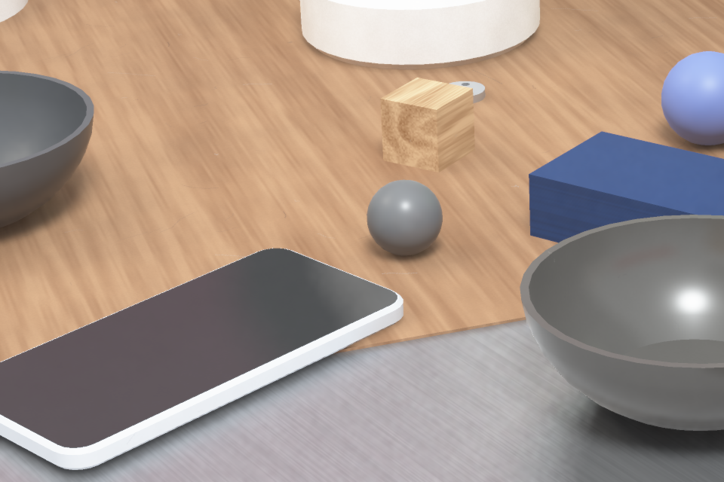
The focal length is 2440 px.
- Which of these is closer to the viewer: the surface at (594, 84) or the ball located at (404, 218)?
- The ball located at (404, 218).
- The cube located at (427, 124) or the phone located at (184, 355), which one's closer?
- The phone.
- please estimate depth for the surface at (323, 382)
[cm]
- 85.9 centimetres.
- Estimate the distance that separates the cube located at (427, 124) and the phone located at (184, 355). [cm]
- 20.1 centimetres.
- Is the surface at (659, 74) further away from the camera than the surface at (627, 297)? Write 1 for yes and 0 for no.
- 1
- is the surface at (275, 6) nearer to camera compared to the surface at (461, 222)
Write 1 for yes and 0 for no.
- 0
- the depth at the surface at (161, 60), in cm?
- 116.9 centimetres.
